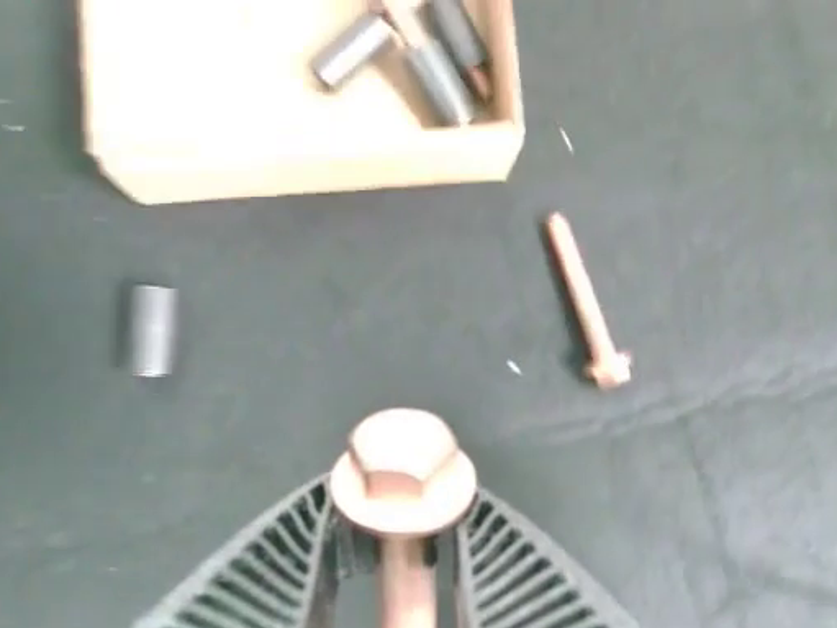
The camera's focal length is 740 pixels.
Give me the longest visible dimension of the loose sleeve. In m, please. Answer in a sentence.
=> In the real world, the longest dimension of the loose sleeve is about 0.034 meters.
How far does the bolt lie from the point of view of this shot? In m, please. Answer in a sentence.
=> Judging by eye, the bolt is 0.116 meters from the camera.
